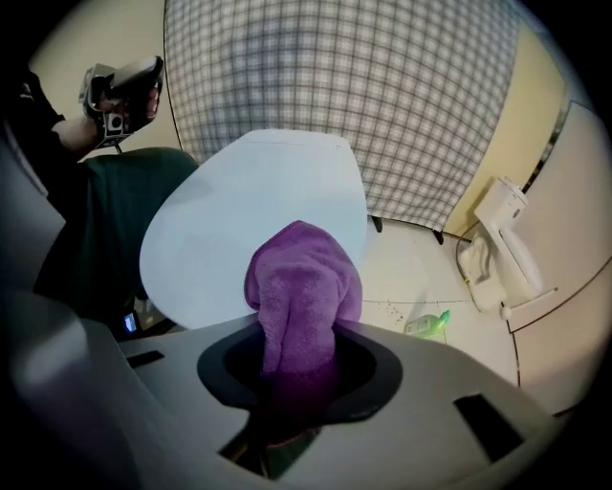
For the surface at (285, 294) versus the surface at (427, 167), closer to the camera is the surface at (285, 294).
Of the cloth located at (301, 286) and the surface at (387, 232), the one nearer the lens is the cloth located at (301, 286).
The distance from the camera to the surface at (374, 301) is 64.2 cm.
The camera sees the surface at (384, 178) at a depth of 70.7 cm.
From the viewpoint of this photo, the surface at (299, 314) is 8.6 cm away.
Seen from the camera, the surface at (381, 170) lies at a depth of 67.9 cm.
